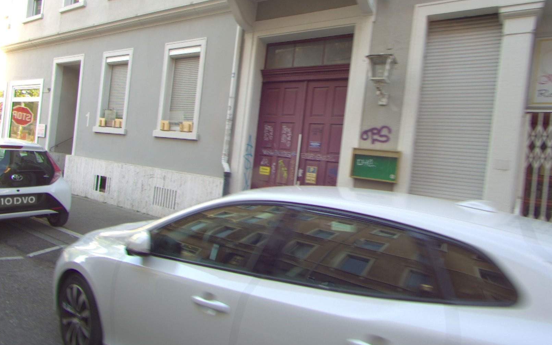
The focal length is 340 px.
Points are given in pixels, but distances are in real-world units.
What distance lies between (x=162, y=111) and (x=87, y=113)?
3249 mm

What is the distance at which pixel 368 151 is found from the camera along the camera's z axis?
5.14m

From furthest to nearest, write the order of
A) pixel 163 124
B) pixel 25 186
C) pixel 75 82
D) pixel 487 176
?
pixel 75 82, pixel 163 124, pixel 25 186, pixel 487 176

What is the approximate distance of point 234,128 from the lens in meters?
6.77

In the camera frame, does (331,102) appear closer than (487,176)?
No

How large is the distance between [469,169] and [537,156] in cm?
136

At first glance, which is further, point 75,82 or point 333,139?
point 75,82

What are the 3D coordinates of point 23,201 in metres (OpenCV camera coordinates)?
(-3.95, 0.44, 5.57)

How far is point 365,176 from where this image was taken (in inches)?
203

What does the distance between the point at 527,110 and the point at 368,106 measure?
2097 mm

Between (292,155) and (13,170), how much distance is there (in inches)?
174

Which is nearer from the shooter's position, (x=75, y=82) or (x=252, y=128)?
(x=252, y=128)

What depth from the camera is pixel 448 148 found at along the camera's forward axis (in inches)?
185

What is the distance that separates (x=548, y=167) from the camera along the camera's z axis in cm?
410

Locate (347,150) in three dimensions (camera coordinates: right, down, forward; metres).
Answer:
(1.16, -0.34, 5.40)

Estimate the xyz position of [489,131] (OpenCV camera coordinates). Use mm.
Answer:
(2903, -538, 4412)

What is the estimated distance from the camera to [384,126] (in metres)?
5.05

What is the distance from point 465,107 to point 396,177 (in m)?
1.34

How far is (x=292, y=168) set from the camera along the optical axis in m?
6.36

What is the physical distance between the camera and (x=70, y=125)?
11.7m

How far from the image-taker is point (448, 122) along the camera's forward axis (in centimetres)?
472

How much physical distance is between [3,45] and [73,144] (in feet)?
17.9

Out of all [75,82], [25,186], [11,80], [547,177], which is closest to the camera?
[547,177]
